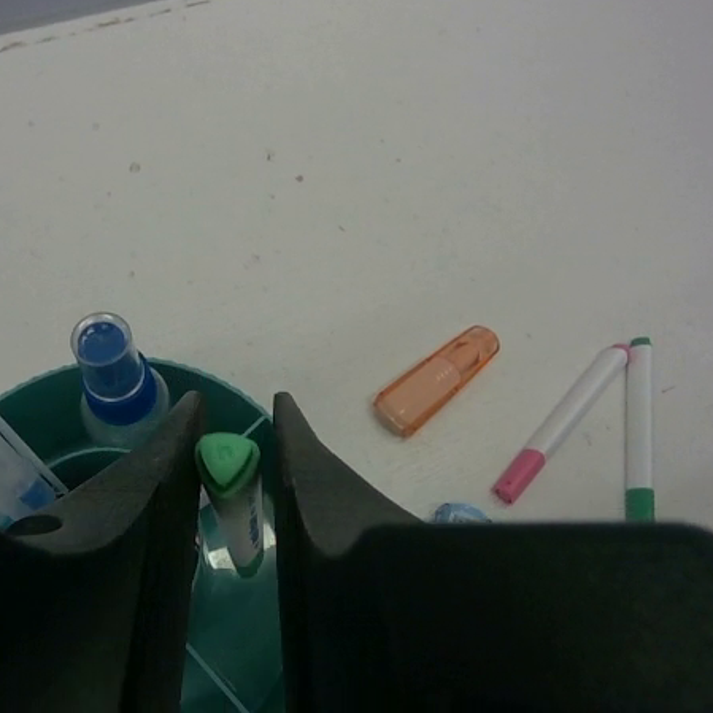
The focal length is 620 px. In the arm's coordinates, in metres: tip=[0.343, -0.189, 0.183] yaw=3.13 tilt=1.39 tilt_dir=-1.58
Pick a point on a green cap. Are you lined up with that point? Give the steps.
Green cap: at (226, 462)
Spot straight below the gripper: (232, 575)
Offset right in the picture ≈ -0.001 m
Offset up in the picture ≈ -0.016 m, after correcting for the viewing angle (in raw pixels, the point is above the landing spot)
Picture right, in the arm's axes = (cos(yaw), sin(yaw)) = (cos(3.13), sin(3.13)) = (-1.000, 0.012)
Picture up, in the arm's axes = (-sin(yaw), cos(yaw)) = (-0.012, -1.000)
Move = offset right × picture right + offset up × picture up = -0.001 × (-1.000, 0.012) + (-0.016) × (-0.012, -1.000) = (0.001, 0.016) m
Target = tip + move = (0.343, -0.189) + (0.001, 0.016) = (0.344, -0.173) m
Distance to move = √(0.001² + 0.016²) = 0.016 m
Lined up (within 0.02 m)? 0.016 < 0.02, so yes
